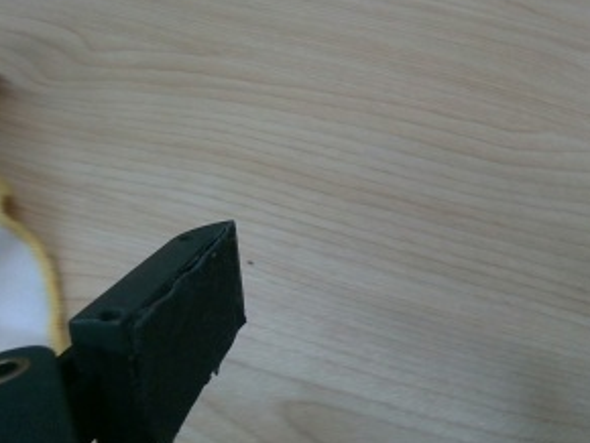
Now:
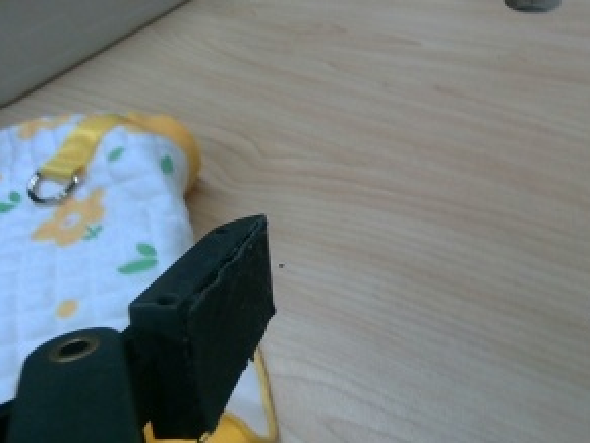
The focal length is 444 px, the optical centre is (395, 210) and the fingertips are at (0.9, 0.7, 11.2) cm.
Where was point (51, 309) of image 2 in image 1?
out of view
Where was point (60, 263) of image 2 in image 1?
out of view
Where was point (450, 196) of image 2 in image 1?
[318, 82]
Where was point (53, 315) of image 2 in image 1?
out of view
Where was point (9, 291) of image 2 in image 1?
out of view
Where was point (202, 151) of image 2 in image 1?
[2, 48]
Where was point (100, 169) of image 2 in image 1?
out of view
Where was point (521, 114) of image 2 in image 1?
out of view
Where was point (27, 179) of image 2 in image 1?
out of view
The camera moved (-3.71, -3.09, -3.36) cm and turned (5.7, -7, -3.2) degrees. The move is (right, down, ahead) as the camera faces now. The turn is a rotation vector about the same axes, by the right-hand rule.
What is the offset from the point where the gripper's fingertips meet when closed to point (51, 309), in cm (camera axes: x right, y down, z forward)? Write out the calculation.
Match in image 1: out of view, so can't triangulate
Estimated depth ≈ 15.5 cm
Right of the camera ≈ -12.2 cm
Down from the camera ≈ 3.5 cm
From the fingertips = (right, down, depth) - fingertips = (-12.2, 3.5, 15.5) - (0.9, 0.7, 11.2) = (-13.1, 2.8, 4.3) cm
Would closing now pinch that exact spot? no
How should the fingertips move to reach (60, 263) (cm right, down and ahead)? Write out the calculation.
Match in image 1: out of view, so can't triangulate
Estimated depth ≈ 16.6 cm
Right of the camera ≈ -12.7 cm
Down from the camera ≈ 2.0 cm
From the fingertips = (right, down, depth) - fingertips = (-12.7, 2.0, 16.6) - (0.9, 0.7, 11.2) = (-13.6, 1.3, 5.4) cm
Would closing now pinch that exact spot? no
